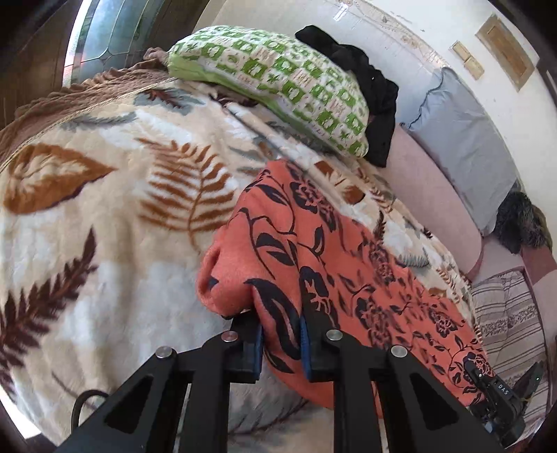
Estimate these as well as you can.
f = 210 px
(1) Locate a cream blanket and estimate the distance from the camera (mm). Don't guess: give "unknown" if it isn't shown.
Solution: column 104, row 209, 137mm
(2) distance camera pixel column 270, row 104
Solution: 394mm
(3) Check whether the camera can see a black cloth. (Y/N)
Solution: Y
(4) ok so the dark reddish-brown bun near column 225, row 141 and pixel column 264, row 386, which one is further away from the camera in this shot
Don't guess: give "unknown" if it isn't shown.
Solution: unknown
